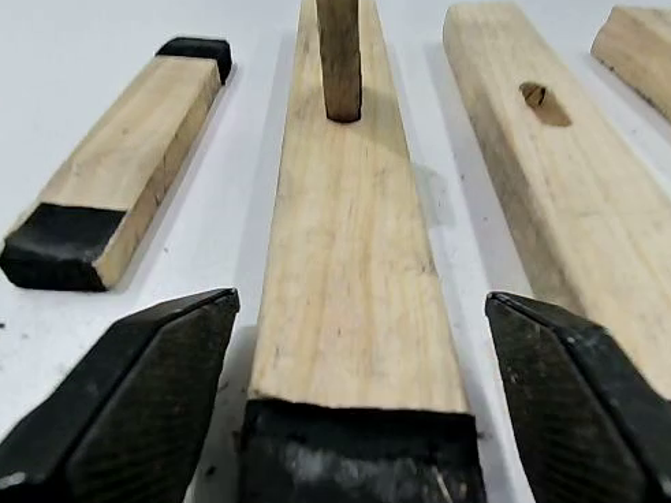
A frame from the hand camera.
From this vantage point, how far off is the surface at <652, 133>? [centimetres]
Roughly 17.5 centimetres from the viewpoint.
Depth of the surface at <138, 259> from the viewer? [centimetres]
It's about 12.1 centimetres away.
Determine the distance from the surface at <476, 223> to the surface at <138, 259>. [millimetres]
Best guess: 102 millimetres.
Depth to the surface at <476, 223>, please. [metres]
It's 0.134 metres away.
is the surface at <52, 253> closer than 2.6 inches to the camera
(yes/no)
no
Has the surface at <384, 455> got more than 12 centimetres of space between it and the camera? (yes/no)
no
